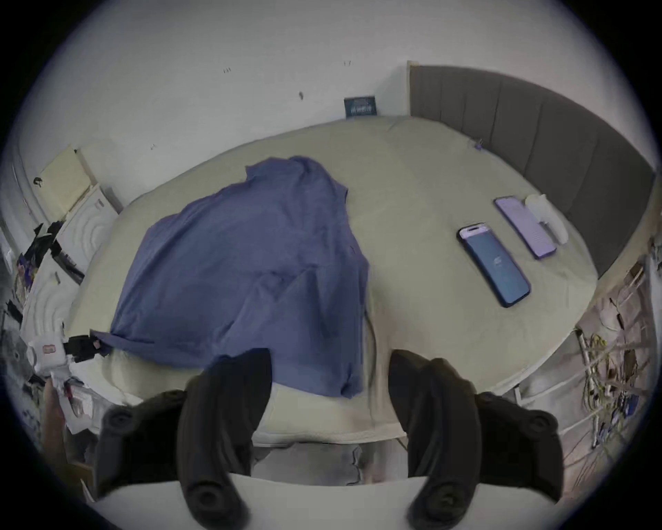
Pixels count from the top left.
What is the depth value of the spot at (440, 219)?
Approximately 303 millimeters.
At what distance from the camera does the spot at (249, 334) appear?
That's 230 millimeters.
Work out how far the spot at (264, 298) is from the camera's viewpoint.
257 millimeters from the camera.
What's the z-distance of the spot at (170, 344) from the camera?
It's roughly 227 millimeters from the lens.
